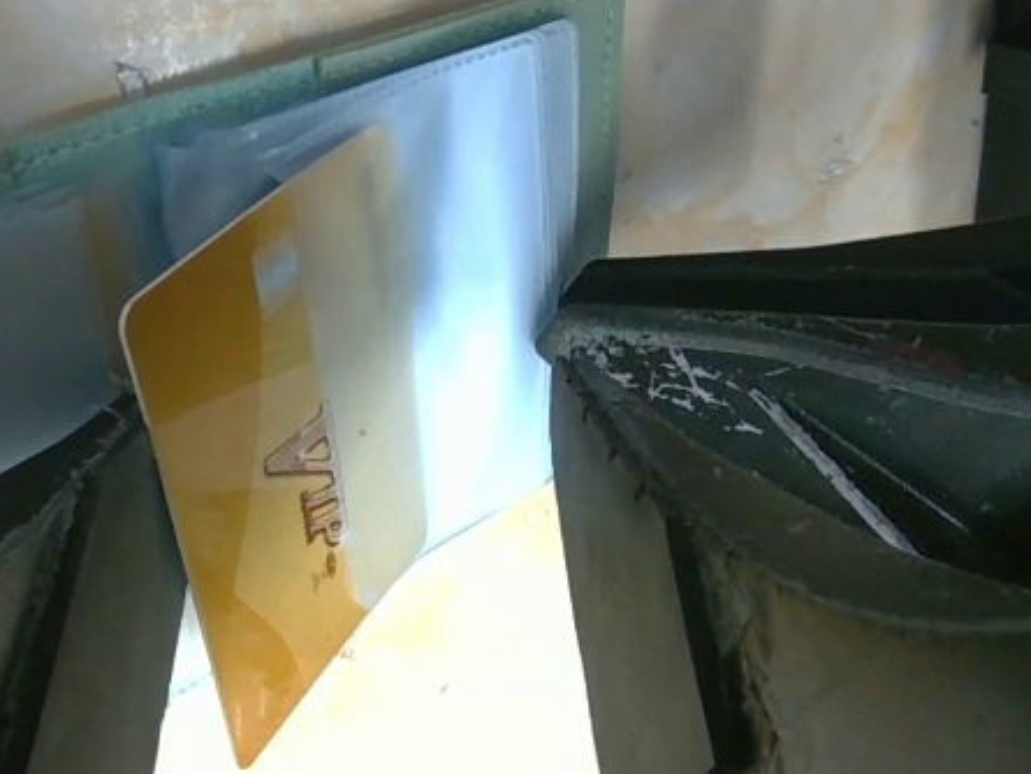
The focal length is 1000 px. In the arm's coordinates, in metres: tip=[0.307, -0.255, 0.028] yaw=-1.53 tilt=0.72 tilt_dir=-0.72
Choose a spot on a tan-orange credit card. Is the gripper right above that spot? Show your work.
Tan-orange credit card: at (272, 325)
Where the gripper would land: (349, 361)
Gap right in the picture ≈ -0.015 m
Gap up in the picture ≈ 0.012 m
Picture right, in the arm's axes = (cos(yaw), sin(yaw)) = (cos(-1.53), sin(-1.53)) = (0.041, -0.999)
Picture up, in the arm's axes = (-sin(yaw), cos(yaw)) = (0.999, 0.041)
Move = gap right × picture right + gap up × picture up = -0.015 × (0.041, -0.999) + 0.012 × (0.999, 0.041) = (0.011, 0.015) m
New position = tip + move = (0.307, -0.255) + (0.011, 0.015) = (0.318, -0.240) m
Length of the move = √(0.011² + 0.015²) = 0.019 m
Lined up (within 0.02 m)? 0.019 < 0.02, so yes
